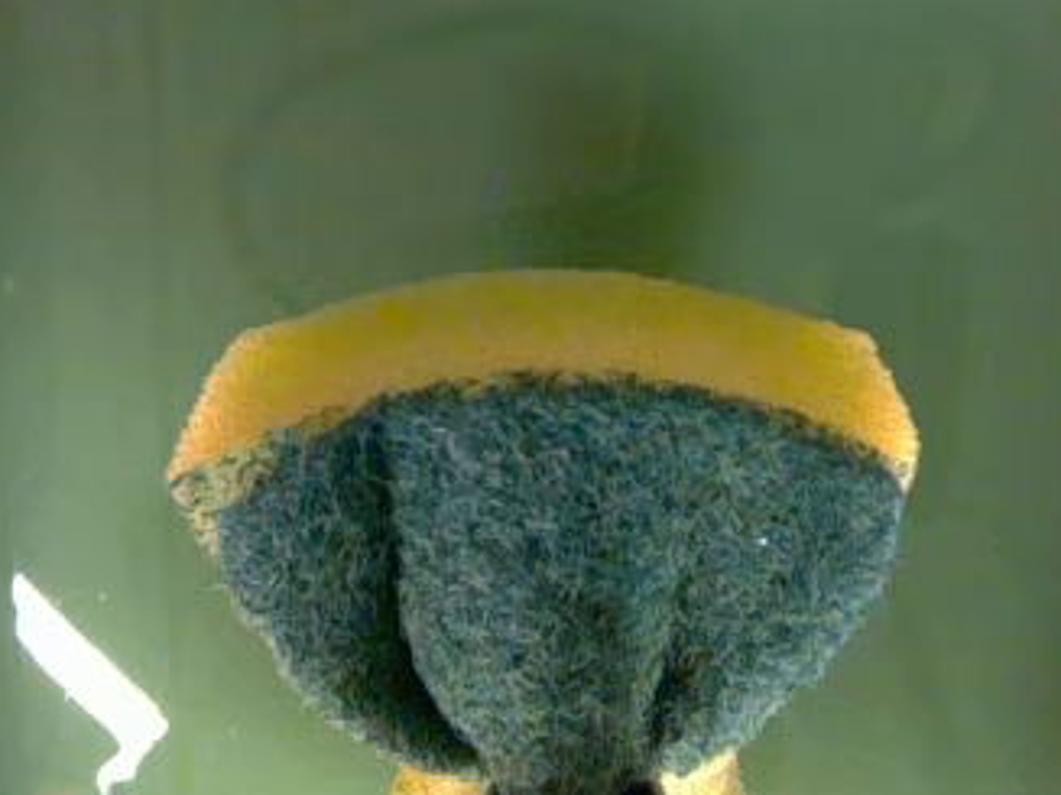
> Grasp planning: width of the sponge at pixel (536, 478)? Roughly is fine.
About 6 cm.
